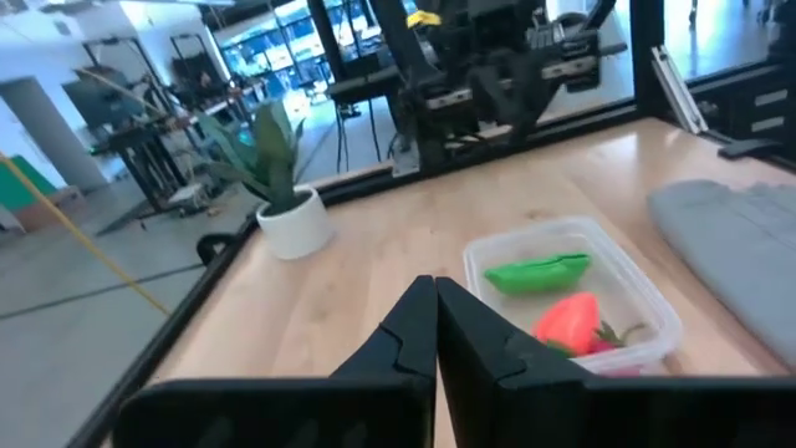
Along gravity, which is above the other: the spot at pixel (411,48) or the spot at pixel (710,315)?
spot at pixel (411,48)
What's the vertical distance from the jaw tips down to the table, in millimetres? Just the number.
190
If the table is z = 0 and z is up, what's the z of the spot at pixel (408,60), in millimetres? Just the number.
191
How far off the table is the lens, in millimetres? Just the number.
258
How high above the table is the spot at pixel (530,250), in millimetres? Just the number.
18
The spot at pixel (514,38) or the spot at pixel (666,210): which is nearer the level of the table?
spot at pixel (666,210)
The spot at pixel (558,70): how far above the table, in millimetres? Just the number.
163
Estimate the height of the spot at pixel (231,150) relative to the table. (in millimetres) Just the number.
169
